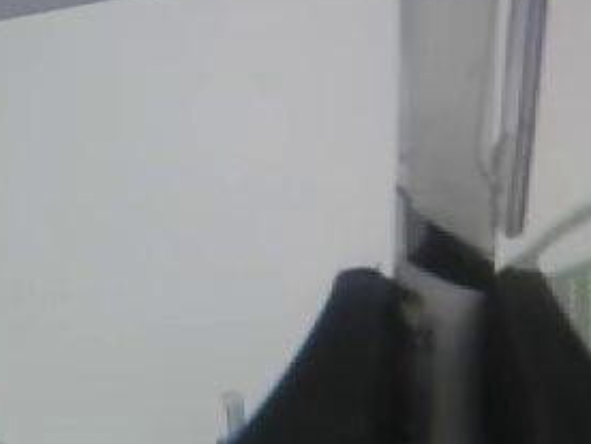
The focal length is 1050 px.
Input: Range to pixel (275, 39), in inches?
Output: 32 in
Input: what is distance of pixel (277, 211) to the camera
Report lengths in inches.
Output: 25 in
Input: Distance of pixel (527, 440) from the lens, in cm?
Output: 9 cm
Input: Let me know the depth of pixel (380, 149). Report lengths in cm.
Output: 67 cm
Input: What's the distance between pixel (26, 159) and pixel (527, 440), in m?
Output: 0.63 m
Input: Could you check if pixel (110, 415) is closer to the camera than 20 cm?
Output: No
